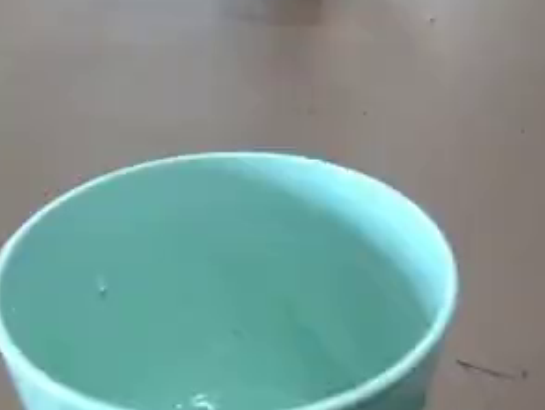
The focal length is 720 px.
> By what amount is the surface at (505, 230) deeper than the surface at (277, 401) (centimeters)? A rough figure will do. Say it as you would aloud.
eleven centimetres
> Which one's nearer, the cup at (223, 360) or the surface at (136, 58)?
the cup at (223, 360)
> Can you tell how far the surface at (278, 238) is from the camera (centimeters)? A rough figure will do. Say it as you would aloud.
fifteen centimetres
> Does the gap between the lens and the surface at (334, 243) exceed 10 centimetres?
yes
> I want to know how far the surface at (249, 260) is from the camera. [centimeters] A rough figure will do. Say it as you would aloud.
sixteen centimetres
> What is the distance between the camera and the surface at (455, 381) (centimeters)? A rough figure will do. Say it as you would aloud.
twenty-one centimetres
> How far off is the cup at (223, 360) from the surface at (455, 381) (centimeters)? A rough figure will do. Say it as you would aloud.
eight centimetres
